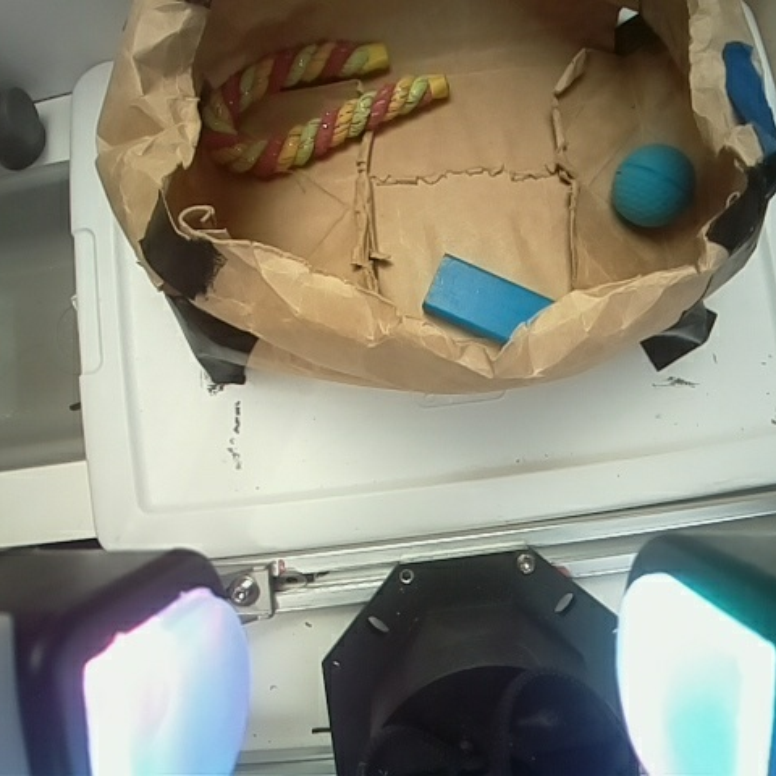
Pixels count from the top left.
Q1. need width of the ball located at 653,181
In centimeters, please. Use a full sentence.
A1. A grasp on the ball located at 653,181 requires a jaw opening of about 3.7cm.

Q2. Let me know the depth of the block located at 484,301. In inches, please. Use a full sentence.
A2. The block located at 484,301 has a depth from the camera of 10.6in.

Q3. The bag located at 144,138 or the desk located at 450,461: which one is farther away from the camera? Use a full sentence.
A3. Between the bag located at 144,138 and the desk located at 450,461, the greater distance from the camera belongs to the desk.

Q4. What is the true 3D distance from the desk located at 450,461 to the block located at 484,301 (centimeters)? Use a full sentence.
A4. distance from the desk located at 450,461 to the block located at 484,301 is roughly 8.4cm

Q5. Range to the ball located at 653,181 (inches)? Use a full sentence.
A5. The ball located at 653,181 is at a depth of 9.9in.

